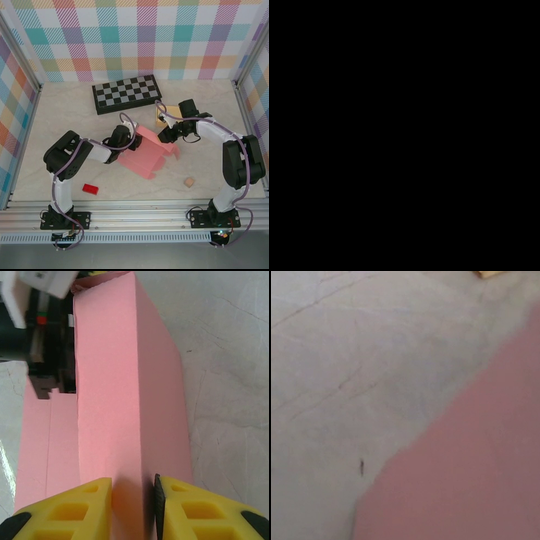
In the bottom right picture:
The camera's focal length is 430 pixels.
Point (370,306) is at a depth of 0.149 metres.
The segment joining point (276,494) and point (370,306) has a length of 0.074 metres.
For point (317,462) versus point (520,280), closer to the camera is point (317,462).
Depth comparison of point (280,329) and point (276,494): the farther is point (280,329).
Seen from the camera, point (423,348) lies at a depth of 0.147 metres.
